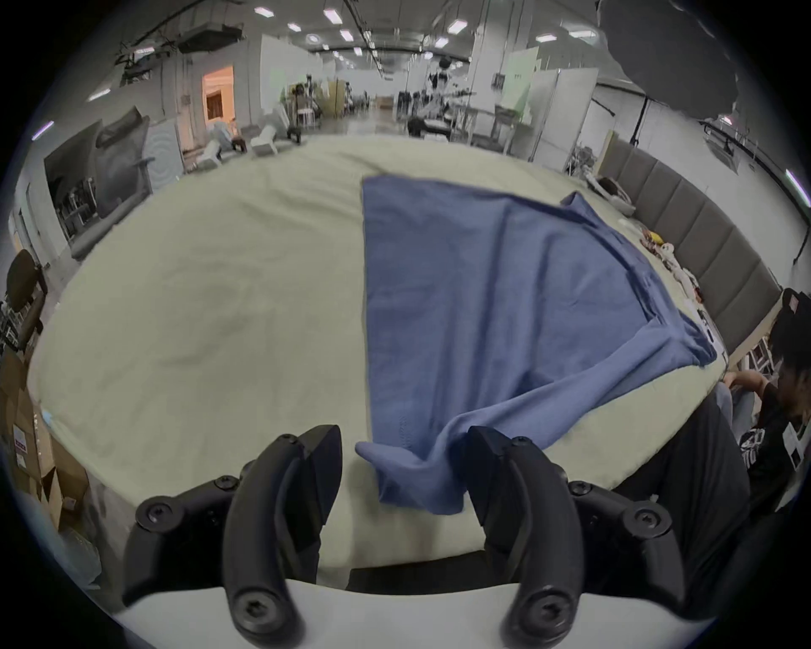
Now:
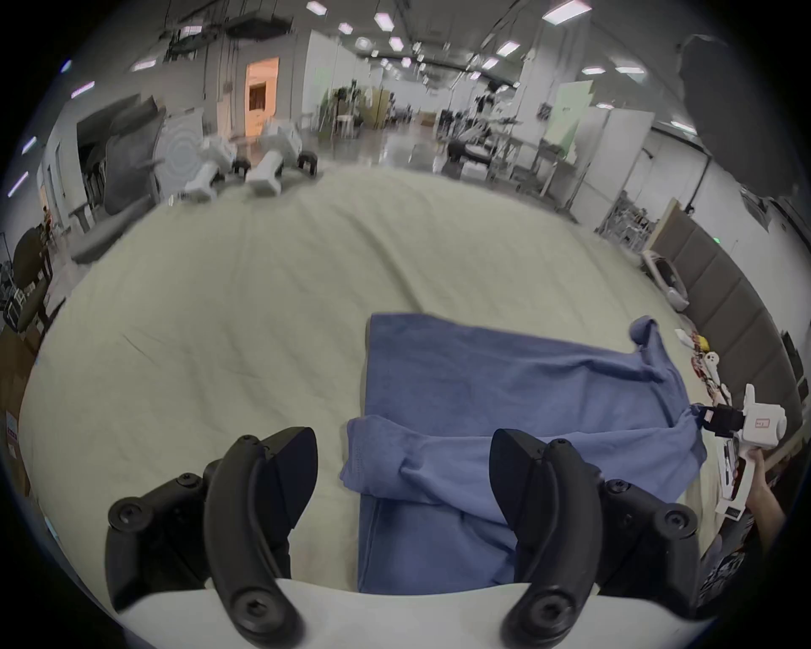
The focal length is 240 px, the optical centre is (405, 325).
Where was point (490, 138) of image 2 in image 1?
[449, 112]
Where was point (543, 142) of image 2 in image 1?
[498, 108]
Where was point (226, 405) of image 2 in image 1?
[278, 214]
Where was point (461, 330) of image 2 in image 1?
[417, 183]
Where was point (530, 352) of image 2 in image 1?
[465, 191]
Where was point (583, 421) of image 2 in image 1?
[511, 218]
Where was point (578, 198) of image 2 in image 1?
[538, 154]
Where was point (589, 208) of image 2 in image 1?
[548, 161]
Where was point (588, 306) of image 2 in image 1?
[517, 187]
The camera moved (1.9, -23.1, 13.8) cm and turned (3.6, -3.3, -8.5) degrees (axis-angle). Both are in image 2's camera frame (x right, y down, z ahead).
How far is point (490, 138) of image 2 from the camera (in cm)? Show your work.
In image 1: (449, 112)
Lens distortion: too large to triangulate
Depth ≈ 290.4 cm
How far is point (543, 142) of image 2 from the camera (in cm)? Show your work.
In image 1: (498, 108)
Lens distortion: too large to triangulate
Depth ≈ 238.4 cm
